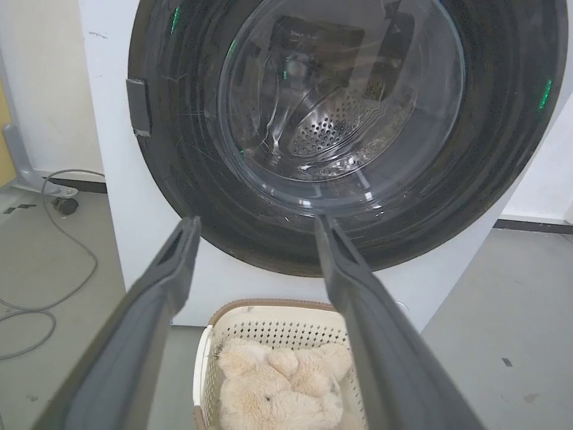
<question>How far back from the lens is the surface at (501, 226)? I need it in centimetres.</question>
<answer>118.1</answer>
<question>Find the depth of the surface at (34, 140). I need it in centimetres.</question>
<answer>86.0</answer>
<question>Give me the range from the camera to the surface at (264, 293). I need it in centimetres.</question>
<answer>54.3</answer>
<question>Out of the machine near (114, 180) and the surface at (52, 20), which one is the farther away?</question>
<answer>surface at (52, 20)</answer>
